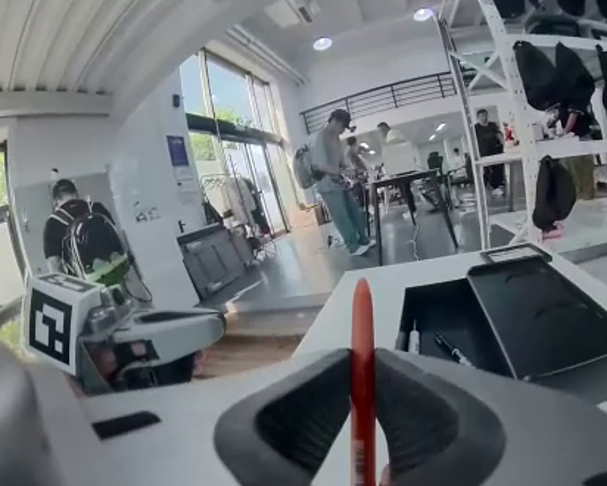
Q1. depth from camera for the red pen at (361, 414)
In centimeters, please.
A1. 9.2 cm

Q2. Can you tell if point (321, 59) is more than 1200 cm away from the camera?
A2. no

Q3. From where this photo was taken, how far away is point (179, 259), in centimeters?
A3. 236.7 cm

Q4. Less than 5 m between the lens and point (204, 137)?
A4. yes

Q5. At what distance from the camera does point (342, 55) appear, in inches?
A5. 187.5 in

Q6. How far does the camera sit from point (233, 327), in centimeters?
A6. 185.8 cm

